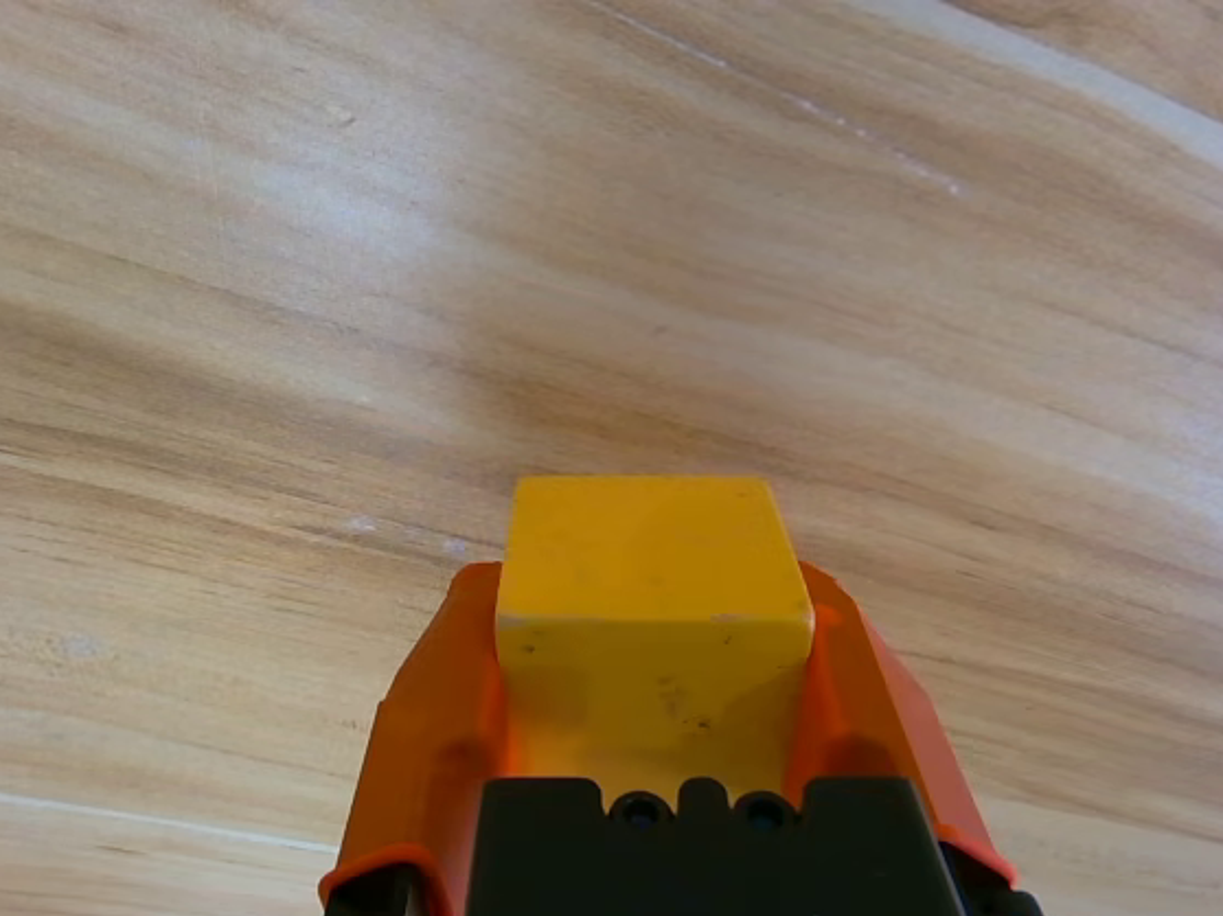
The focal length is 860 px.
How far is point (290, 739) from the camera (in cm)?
20.2
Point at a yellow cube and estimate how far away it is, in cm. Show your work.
Location: (654, 603)
Edge pixels: (496, 642), (813, 629)
Span in pixels = √((813 - 496)² + (642 - 629)²) = 317 px
Real span ≈ 4.1 cm
Depth = focal length · real span / span in pixels = 860 · 4.1 / 317 = 11.1 cm
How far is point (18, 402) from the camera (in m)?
0.15
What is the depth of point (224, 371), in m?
0.15
